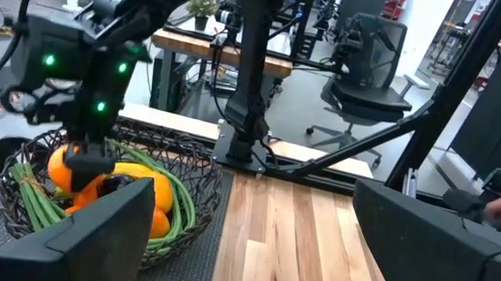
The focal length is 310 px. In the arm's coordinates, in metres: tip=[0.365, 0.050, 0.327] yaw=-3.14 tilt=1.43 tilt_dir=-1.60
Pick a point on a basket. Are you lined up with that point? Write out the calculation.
Basket: at (175, 185)
Where the gripper would land, going straight down: below the picture
Error right in the picture ≈ -0.061 m
Error up in the picture ≈ 0.346 m
Picture right, in the arm's axes = (cos(yaw), sin(yaw)) = (cos(-3.14), sin(-3.14)) = (-1.000, -0.002)
Picture up, in the arm's axes = (-sin(yaw), cos(yaw)) = (0.002, -1.000)
Move = error right × picture right + error up × picture up = -0.061 × (-1.000, -0.002) + 0.346 × (0.002, -1.000) = (0.062, -0.346) m
Target = tip + move = (0.365, 0.050) + (0.062, -0.346) = (0.427, -0.296) m
Distance to move = √(0.062² + (-0.346)²) = 0.352 m
Lined up (within 0.02 m)? 0.352 ≥ 0.02, so no
